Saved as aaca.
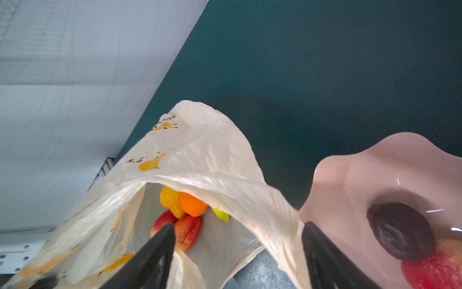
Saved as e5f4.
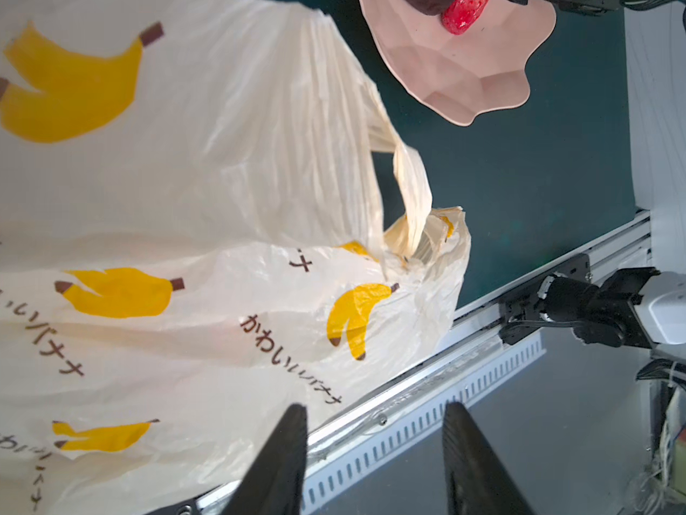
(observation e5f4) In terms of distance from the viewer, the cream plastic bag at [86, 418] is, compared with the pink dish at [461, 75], closer.
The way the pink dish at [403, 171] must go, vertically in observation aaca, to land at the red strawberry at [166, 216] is down.
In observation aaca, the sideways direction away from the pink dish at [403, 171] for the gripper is left.
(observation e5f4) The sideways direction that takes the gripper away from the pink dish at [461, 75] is left.
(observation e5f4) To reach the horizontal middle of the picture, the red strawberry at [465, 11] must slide left.
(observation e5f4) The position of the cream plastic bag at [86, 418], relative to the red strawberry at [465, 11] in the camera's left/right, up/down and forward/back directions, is 256 mm left, 308 mm down and 164 mm back.
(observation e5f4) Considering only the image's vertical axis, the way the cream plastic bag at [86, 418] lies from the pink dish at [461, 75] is down.
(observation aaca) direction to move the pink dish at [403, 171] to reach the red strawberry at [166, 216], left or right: left
